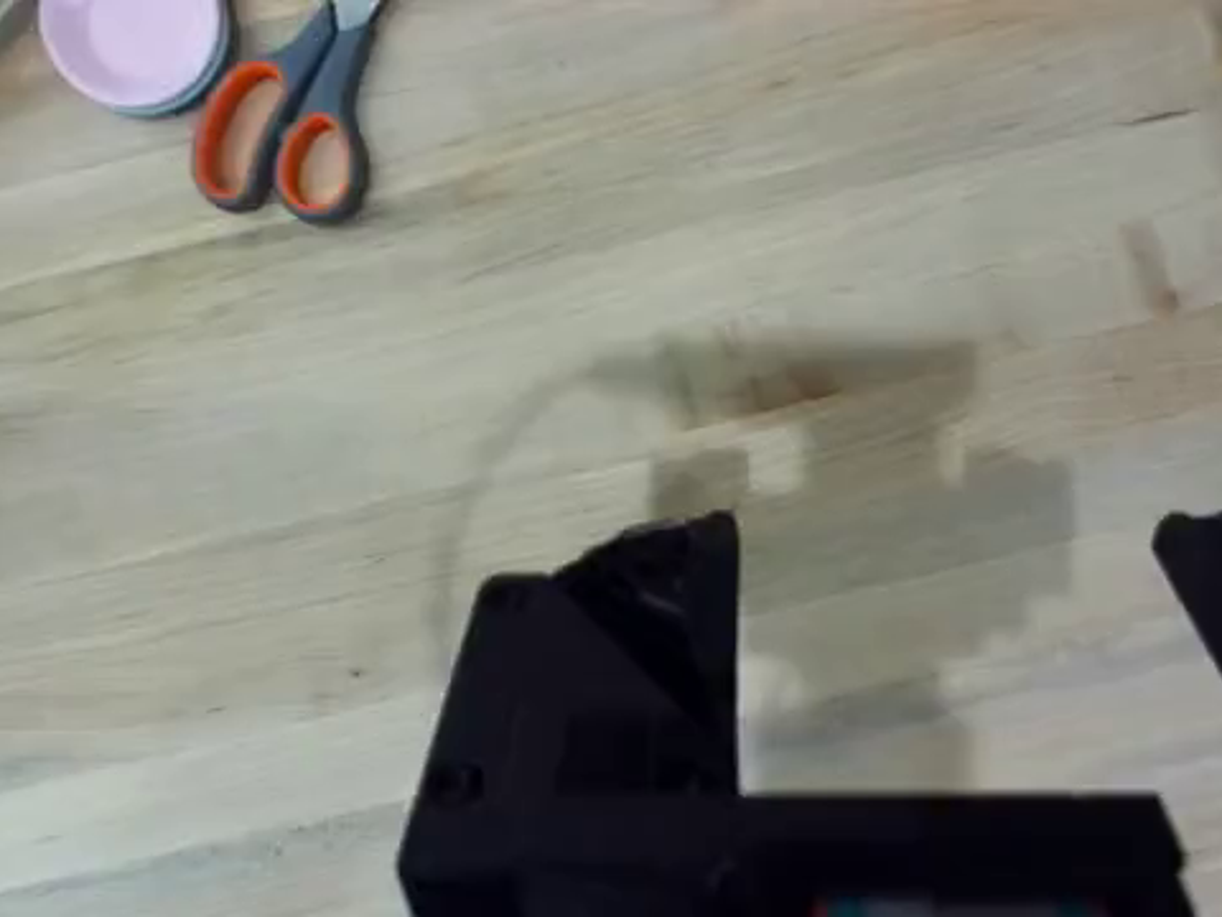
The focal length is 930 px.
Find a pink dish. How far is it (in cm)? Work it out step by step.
Location: (128, 42)
Edge pixels: (52, 59), (232, 59)
Size in pixels = 232 - 52 = 180 px
Physical size ≈ 7.8 cm
Depth = focal length × physical size / size in pixels = 930 × 7.8 / 180 = 40.3 cm
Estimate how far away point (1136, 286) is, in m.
0.431
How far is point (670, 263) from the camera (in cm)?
43.3
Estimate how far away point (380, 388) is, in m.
0.435
